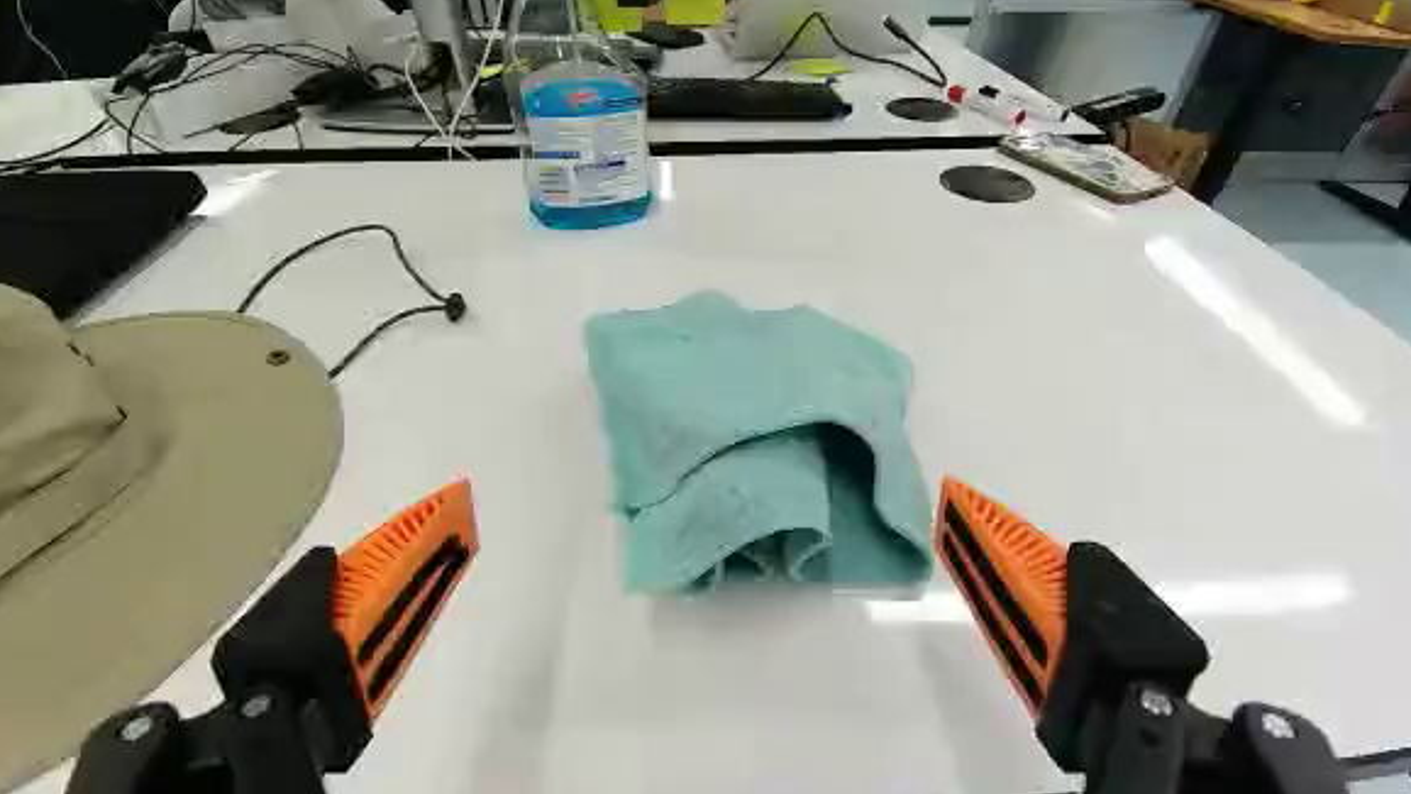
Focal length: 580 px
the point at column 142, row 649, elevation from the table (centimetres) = 1.6
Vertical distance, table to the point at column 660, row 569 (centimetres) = 4.6
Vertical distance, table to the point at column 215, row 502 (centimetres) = 1.8
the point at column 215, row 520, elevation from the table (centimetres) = 1.8
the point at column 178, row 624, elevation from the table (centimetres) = 1.5
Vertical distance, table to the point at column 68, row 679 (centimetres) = 1.9
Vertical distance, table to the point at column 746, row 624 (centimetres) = 0.0
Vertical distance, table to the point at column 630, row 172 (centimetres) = 4.0
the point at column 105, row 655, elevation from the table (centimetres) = 1.8
